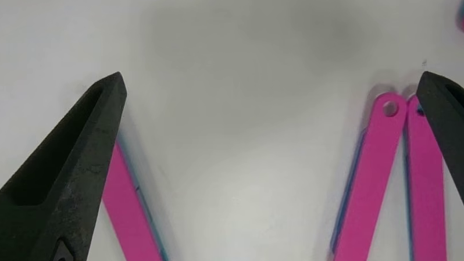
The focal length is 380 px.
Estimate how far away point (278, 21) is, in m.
0.22
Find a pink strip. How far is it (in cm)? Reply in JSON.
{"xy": [382, 133], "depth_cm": 21.9}
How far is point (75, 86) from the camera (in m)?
0.22
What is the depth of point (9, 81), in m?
0.22
